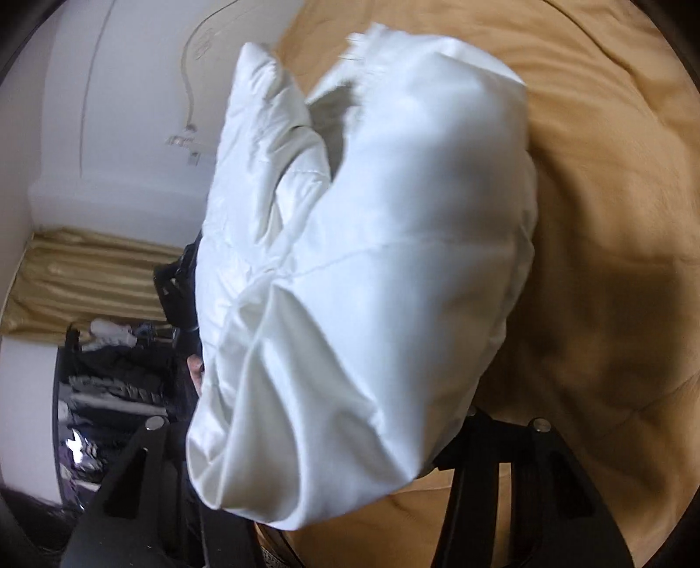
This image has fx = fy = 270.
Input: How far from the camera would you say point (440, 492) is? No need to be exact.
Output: 15 centimetres
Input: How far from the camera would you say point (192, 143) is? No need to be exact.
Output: 139 centimetres
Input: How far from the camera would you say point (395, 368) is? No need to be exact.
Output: 6 centimetres
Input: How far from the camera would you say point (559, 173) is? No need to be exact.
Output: 12 centimetres
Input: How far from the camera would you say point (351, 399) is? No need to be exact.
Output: 6 centimetres
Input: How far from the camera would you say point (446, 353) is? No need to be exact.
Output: 6 centimetres
